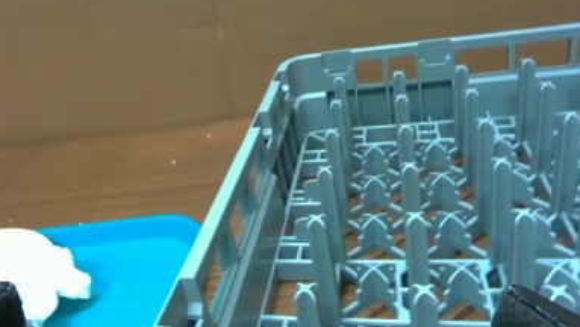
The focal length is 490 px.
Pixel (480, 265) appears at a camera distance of 33.6 centimeters.
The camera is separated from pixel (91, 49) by 62.0 centimeters.
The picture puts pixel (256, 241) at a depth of 32.9 centimeters.
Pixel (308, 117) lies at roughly 50.7 centimeters from the camera.
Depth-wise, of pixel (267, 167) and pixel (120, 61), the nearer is pixel (267, 167).
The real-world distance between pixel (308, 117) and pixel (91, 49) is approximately 31.7 centimeters.
